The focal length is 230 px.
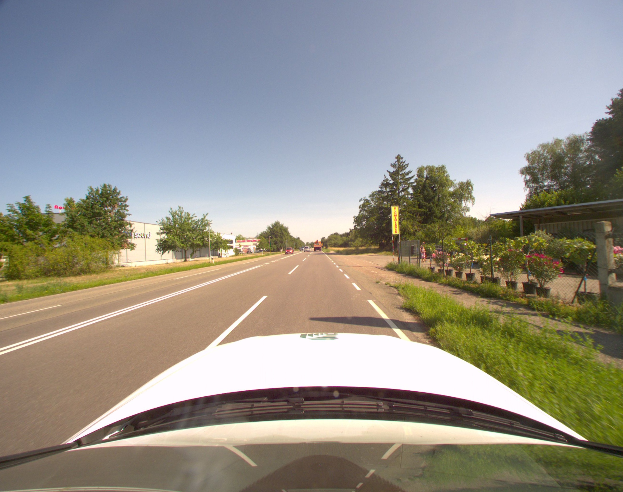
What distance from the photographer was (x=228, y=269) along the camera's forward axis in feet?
59.6

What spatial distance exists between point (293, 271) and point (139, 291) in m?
7.68

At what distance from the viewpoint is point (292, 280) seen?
10.7 meters

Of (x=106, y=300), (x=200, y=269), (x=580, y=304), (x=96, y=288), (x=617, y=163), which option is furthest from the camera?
(x=617, y=163)

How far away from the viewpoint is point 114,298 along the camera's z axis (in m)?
8.00

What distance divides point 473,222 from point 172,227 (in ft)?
177

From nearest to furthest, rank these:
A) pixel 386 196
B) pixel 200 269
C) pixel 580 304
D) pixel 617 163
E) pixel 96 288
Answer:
pixel 580 304
pixel 96 288
pixel 200 269
pixel 617 163
pixel 386 196

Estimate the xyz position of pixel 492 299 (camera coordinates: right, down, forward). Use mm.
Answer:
(4894, 1518, 6473)

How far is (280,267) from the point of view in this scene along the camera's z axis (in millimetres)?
17170

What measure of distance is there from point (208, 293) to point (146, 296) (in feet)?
6.72

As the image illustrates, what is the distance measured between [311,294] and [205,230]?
34.6 metres

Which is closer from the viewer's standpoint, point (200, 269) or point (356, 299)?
point (356, 299)

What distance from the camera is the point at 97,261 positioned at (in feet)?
58.3

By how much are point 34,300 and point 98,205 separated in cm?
1899

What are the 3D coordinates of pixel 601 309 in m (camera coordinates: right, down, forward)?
(5.51, 1.24, 4.49)

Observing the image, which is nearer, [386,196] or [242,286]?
[242,286]

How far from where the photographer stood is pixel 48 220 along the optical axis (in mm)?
23142

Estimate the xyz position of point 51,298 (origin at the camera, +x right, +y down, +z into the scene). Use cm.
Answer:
(-1007, 203, 887)

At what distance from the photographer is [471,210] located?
1901 inches

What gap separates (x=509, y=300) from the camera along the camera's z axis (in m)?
6.34

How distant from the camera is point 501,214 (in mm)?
15235

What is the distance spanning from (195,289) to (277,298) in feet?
12.4

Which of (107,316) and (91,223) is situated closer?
(107,316)
